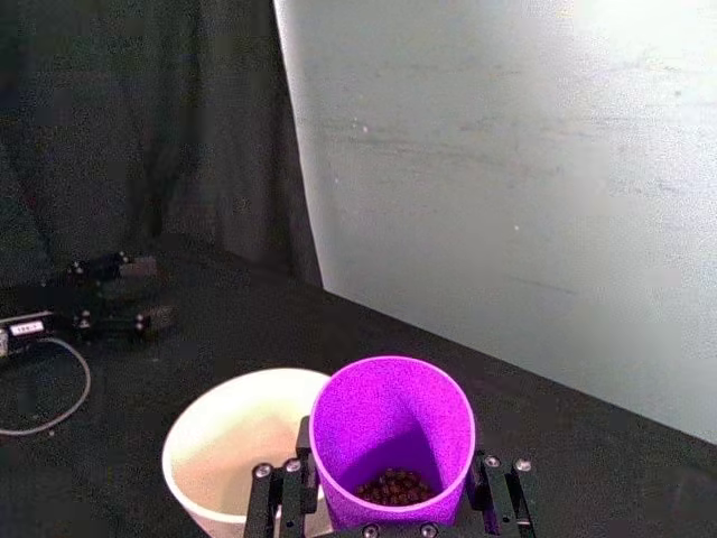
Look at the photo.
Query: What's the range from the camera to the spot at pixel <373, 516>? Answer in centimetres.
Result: 12.0 cm
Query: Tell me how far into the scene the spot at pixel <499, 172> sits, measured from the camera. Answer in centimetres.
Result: 71.5 cm
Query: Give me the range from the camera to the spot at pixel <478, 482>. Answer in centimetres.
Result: 13.8 cm
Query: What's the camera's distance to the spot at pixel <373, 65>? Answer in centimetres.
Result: 80.7 cm
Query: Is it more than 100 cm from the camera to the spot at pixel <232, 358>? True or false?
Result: False
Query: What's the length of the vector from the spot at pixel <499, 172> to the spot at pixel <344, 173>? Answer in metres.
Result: 0.351 m
